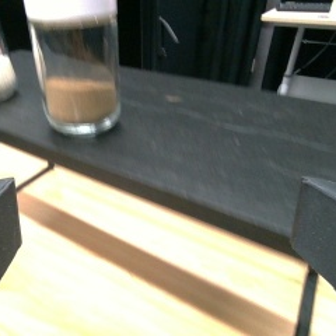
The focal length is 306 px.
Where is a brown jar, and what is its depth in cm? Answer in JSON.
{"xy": [77, 77], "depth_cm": 20.6}
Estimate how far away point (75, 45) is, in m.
0.195
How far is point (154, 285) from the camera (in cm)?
35.1
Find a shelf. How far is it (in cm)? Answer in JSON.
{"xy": [221, 154], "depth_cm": 21.2}
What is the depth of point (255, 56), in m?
2.009
